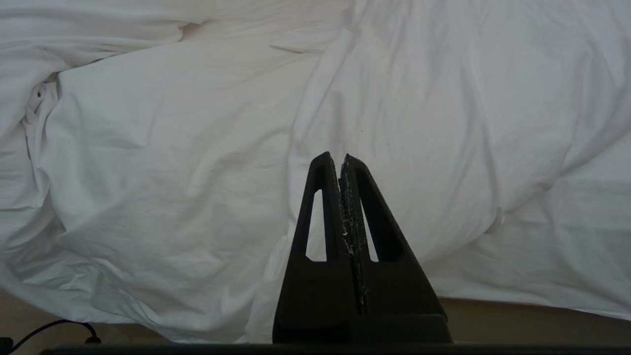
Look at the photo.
Q1. In terms of distance to the camera, which is greater: the point at (169, 178) or the point at (46, 316)?
A1. point at (46, 316)

Q2. I'd like the distance from the camera to the point at (186, 184). Measure in inches. Digits only.
A2. 15.7

Q3. Estimate depth: the point at (223, 261). Measure in inches. Digits only.
A3. 16.3

Q4. Determine the distance from the point at (579, 176) to the point at (223, 261). Measure in inches. Digits only.
A4. 18.1

Q5. How far away does the point at (218, 291) sit from the point where this was shot (inches)? Digits only.
A5. 16.5

